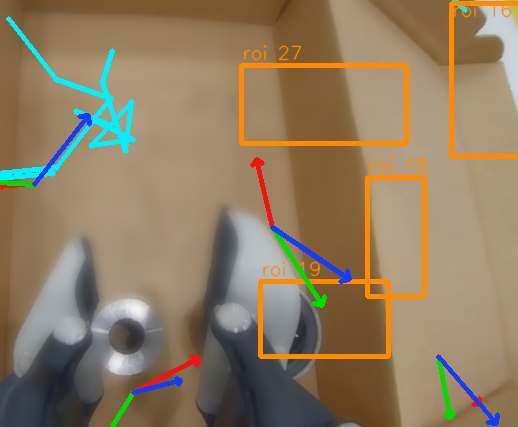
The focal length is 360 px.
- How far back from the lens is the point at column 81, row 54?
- 0.248 m.
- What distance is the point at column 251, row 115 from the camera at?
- 0.285 m.
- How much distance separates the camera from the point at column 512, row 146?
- 0.395 m.
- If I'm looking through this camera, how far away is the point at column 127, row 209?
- 0.229 m.
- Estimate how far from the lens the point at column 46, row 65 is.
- 0.236 m.
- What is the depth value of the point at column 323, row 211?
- 0.252 m.
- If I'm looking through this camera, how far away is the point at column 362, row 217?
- 0.223 m.
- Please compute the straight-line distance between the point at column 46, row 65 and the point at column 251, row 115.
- 0.158 m.
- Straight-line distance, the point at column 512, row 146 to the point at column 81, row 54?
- 0.404 m.
